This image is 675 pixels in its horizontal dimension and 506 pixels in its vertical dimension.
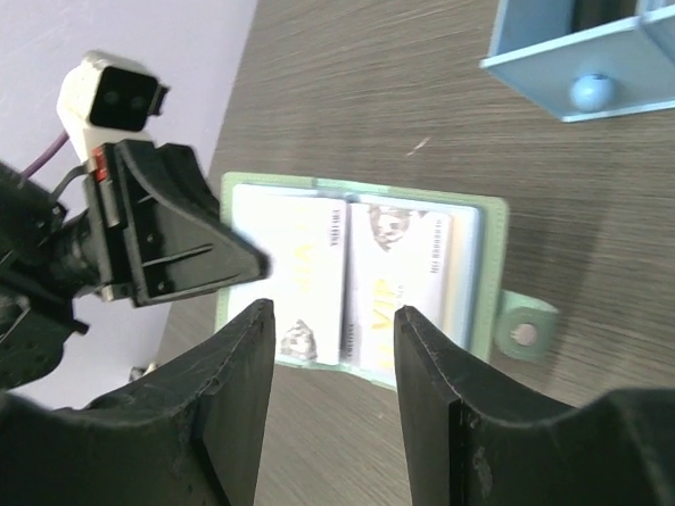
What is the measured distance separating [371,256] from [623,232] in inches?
5.05

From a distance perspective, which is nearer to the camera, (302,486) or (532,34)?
(532,34)

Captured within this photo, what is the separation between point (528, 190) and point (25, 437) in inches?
11.68

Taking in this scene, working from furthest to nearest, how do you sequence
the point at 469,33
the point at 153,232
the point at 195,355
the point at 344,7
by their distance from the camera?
1. the point at 344,7
2. the point at 469,33
3. the point at 153,232
4. the point at 195,355

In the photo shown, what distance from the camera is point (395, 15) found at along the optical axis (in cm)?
43.9

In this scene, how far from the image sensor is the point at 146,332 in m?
0.797

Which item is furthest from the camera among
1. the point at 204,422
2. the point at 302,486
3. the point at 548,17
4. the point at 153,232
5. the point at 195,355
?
the point at 302,486

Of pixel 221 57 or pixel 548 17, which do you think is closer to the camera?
pixel 548 17

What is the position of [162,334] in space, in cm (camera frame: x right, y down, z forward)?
(-26.4, 12.3, 74.0)

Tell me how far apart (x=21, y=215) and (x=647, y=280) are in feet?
1.182

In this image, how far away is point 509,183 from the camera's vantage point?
0.306m

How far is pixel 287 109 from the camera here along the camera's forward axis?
564mm

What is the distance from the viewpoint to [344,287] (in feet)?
0.813

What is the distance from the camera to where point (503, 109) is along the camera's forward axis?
0.321 m

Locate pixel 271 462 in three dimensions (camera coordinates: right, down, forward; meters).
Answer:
(-0.060, 0.190, 0.443)

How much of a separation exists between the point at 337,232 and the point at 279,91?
398 millimetres

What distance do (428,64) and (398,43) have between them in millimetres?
50

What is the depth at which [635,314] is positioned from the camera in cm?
23.2

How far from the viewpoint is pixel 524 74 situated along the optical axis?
9.39 inches

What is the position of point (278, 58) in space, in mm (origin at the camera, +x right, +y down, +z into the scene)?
(-74, -243, 617)

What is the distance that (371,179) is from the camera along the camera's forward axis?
1.362 feet

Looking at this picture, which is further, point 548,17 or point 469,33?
point 469,33

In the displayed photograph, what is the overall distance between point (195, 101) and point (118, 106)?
48.1cm
